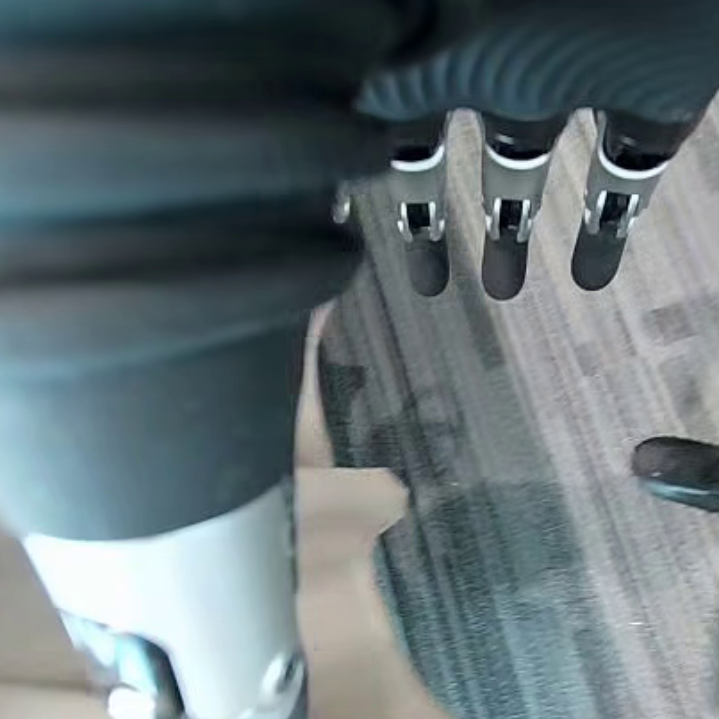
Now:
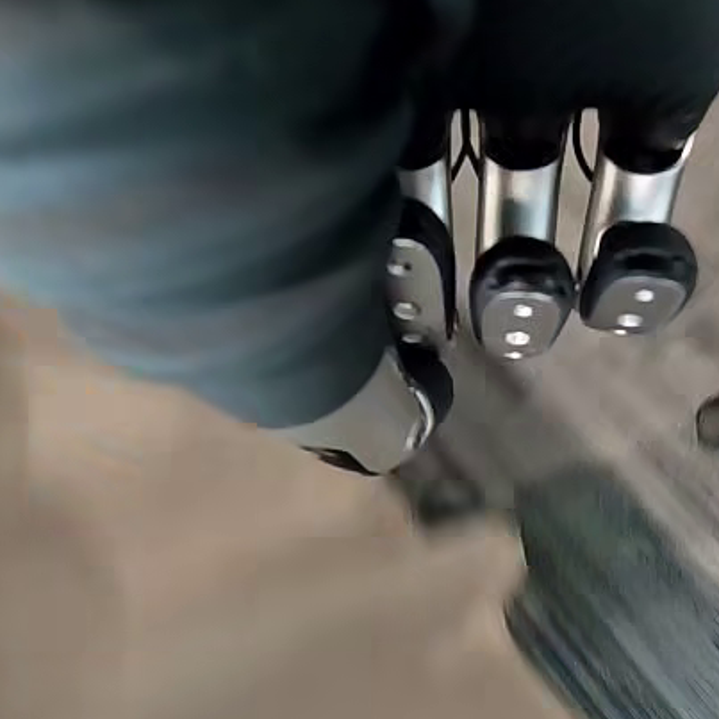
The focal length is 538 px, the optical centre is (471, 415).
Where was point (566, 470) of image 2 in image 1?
[508, 446]
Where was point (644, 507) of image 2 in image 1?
[562, 505]
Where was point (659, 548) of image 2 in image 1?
[560, 545]
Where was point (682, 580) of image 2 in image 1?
[568, 579]
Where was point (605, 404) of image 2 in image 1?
[566, 400]
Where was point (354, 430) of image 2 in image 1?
moved
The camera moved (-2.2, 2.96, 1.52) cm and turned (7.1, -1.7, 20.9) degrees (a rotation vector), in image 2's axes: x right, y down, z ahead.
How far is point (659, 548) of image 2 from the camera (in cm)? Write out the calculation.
Match in image 1: (560, 545)
Lens distortion: small
Without the rotation = (560, 545) rotated by (-7.1, 1.7, -20.9) degrees = (634, 572)
Shift in x = 634 - 659 = -25 px
Pixels from centre = 634 - 471 = 163 px
Depth = (focal length × move right - pixels from centre × move ahead) / shift = (538 × (-2.2) - 163 × 1.52) / (-25) = (-1183.6 - 247.76) / (-25) = -1431.36 / (-25) = 57.3 cm
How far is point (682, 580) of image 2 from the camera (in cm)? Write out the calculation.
Match in image 1: (568, 579)
Lens distortion: small
Without the rotation = (568, 579) rotated by (-7.1, 1.7, -20.9) degrees = (656, 603)
Shift in x = 656 - 682 = -26 px
Pixels from centre = 656 - 471 = 185 px
Depth = (focal length × move right - pixels from centre × move ahead) / shift = (538 × (-2.2) - 185 × 1.52) / (-26) = (-1183.6 - 281.2) / (-26) = -1464.8 / (-26) = 56.3 cm
